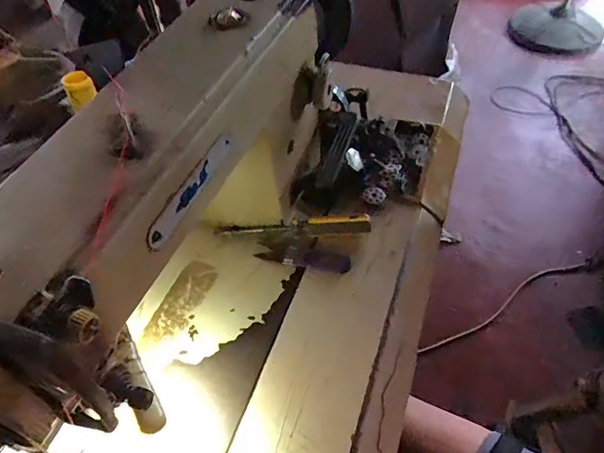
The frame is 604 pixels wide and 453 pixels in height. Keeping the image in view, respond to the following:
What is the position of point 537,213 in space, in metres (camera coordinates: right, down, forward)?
(0.792, -0.045, 1.565)

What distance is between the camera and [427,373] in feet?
4.07

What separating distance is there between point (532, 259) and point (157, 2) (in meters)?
1.29

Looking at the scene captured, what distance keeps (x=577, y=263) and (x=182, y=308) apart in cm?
132.3

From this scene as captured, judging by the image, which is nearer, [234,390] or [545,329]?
[234,390]

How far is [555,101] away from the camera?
77.27 inches

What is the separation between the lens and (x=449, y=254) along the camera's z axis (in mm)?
1425

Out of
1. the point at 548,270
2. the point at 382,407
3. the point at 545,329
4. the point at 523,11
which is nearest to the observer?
the point at 382,407

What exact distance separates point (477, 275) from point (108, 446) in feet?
4.00

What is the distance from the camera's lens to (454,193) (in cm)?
146.5

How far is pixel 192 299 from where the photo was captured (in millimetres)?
466

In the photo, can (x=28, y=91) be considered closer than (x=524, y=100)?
Yes

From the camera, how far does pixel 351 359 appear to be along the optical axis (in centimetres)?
42.7

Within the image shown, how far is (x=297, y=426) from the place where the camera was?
38.5cm

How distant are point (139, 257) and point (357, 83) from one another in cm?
56.0

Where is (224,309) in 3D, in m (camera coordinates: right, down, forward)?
(-0.076, 0.082, 0.459)

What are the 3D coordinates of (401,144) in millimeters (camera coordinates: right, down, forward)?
(126, -103, 591)

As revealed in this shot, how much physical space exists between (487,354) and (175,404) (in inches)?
42.17

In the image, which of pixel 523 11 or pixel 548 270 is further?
pixel 523 11

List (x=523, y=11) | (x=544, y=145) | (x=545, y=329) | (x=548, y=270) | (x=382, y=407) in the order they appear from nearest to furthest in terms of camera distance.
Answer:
(x=382, y=407)
(x=545, y=329)
(x=548, y=270)
(x=544, y=145)
(x=523, y=11)

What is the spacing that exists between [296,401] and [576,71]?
2186 mm

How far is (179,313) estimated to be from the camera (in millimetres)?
457

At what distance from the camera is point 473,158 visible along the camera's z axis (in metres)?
1.45
